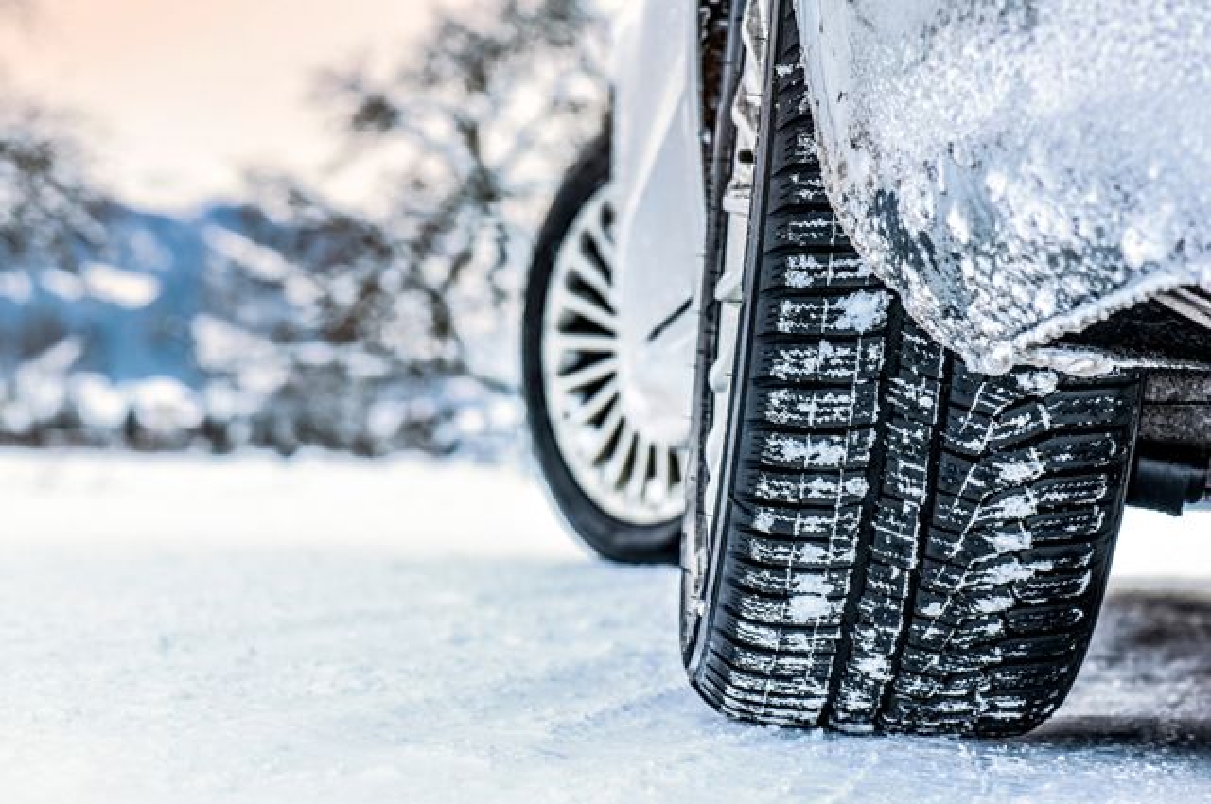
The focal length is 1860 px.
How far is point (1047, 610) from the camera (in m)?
1.752
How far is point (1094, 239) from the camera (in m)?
1.483
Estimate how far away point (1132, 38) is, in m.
1.464
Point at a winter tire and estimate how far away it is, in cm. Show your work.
Location: (591, 384)
Opposite edges: (572, 169), (625, 559)
Apparent size = sqrt((625 - 572)**2 + (559 - 169)**2) = 394 px
Real size ~ 59.8 cm
Depth = focal length * real size / apparent size = 1860 * 59.8 / 394 = 282.3 cm
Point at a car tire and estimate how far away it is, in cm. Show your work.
Location: (538, 390)
Opposite edges: (587, 148), (606, 557)
Apparent size = sqrt((606 - 587)**2 + (557 - 148)**2) = 409 px
Real size ~ 62.2 cm
Depth = focal length * real size / apparent size = 1860 * 62.2 / 409 = 282.9 cm
